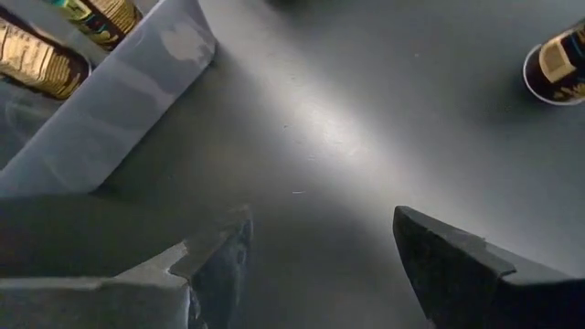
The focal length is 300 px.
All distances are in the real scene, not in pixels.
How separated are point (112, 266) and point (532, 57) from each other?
0.359 metres

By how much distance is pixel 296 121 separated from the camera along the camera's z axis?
0.237 m

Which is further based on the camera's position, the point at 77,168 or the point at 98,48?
the point at 98,48

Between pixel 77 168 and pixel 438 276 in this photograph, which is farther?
pixel 77 168

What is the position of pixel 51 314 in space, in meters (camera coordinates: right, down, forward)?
(-0.029, 0.017, 0.035)

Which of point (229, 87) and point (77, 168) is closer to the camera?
point (77, 168)

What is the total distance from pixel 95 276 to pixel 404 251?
25.1 centimetres

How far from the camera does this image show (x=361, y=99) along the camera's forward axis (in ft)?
0.767

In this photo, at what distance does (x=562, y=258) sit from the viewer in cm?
19.7

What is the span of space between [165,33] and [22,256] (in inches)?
8.90

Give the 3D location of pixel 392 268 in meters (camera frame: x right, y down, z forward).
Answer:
(0.068, 0.073, 0.211)

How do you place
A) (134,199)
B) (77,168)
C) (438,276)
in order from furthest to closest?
(134,199) → (77,168) → (438,276)

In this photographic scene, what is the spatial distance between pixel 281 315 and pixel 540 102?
24.7cm

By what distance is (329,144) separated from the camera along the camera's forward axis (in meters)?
0.231

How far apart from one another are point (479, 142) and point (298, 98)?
141 mm

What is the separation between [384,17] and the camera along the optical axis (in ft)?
0.792

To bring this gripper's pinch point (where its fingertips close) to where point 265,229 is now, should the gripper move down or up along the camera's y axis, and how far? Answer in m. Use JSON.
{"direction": "down", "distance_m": 0.030}

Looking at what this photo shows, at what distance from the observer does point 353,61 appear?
0.784 feet

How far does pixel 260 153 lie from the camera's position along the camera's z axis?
237mm

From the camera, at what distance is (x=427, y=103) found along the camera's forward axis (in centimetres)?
22.7

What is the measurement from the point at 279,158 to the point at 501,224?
0.167 meters

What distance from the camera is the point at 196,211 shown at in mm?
236

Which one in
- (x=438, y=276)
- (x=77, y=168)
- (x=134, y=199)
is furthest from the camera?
(x=134, y=199)

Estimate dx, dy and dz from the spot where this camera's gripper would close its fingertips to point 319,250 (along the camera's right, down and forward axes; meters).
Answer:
(0.006, 0.044, 0.111)

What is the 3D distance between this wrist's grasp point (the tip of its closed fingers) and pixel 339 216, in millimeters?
116

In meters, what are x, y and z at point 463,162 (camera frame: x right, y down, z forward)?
(0.122, -0.003, 0.217)

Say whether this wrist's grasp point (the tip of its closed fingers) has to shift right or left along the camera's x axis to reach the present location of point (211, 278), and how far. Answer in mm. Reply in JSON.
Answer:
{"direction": "left", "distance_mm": 31}
